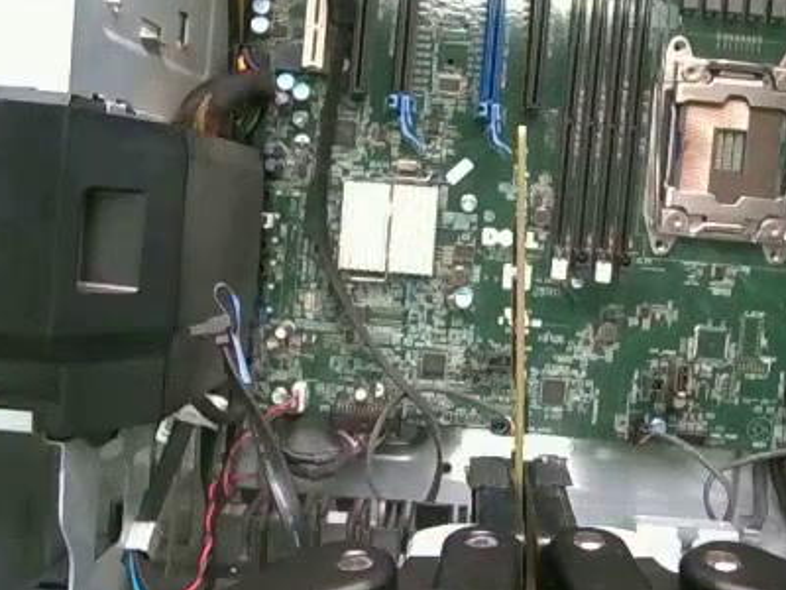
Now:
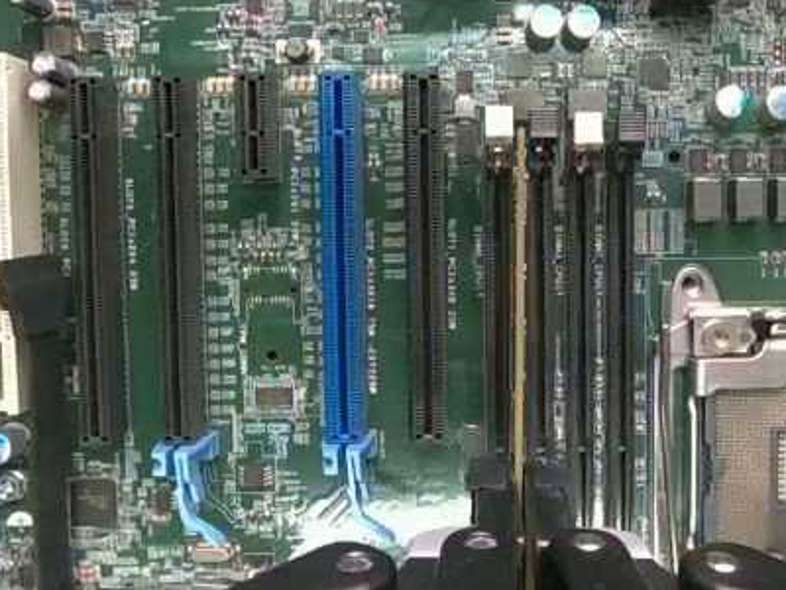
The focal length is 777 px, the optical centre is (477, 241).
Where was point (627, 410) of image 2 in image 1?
[638, 109]
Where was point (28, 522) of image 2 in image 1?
[306, 140]
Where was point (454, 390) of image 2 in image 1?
[547, 90]
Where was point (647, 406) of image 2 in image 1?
[649, 110]
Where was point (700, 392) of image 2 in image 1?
[678, 100]
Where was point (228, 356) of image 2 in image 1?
[427, 59]
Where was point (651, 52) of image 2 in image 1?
out of view
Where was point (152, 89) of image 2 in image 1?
out of view
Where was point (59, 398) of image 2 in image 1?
[340, 65]
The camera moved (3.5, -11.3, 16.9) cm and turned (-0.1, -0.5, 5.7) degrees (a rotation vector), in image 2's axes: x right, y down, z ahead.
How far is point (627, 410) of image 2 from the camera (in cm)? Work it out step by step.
In image 1: (638, 109)
Lens distortion: small
Corrected for the turn = (638, 109) rotated by (0.1, 0.5, -5.7) degrees = (631, 92)
Disparity in y = 92 - 410 = -318 px
Pixels from centre = 92 - 241 = -149 px
Depth = (focal length × move down - pixels from centre × move ahead) / disparity = (777 × (-11.3) - (-149) × 16.9) / (-318) = (-8780.1 - (-2518.1)) / (-318) = -6262 / (-318) = 19.7 cm
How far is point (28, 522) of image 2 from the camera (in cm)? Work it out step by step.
In image 1: (306, 140)
Lens distortion: small
Corrected for the turn = (306, 140) rotated by (0.1, 0.5, -5.7) degrees = (304, 156)
Disparity in y = 156 - 522 = -366 px
Pixels from centre = 156 - 241 = -85 px
Depth = (focal length × move down - pixels from centre × move ahead) / disparity = (777 × (-11.3) - (-85) × 16.9) / (-366) = (-8780.1 - (-1436.5)) / (-366) = -7343.6 / (-366) = 20.1 cm
